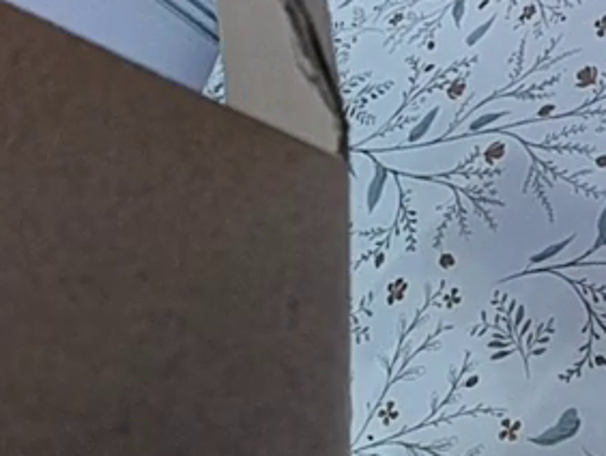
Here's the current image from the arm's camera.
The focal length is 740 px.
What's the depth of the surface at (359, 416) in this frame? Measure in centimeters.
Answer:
43 centimeters
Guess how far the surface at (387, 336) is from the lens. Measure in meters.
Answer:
0.44 meters
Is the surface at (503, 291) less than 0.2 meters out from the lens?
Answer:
nope
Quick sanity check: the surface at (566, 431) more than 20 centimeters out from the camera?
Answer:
yep
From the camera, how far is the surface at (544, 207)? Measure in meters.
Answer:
0.39 meters
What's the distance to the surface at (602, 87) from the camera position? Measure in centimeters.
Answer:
40 centimeters
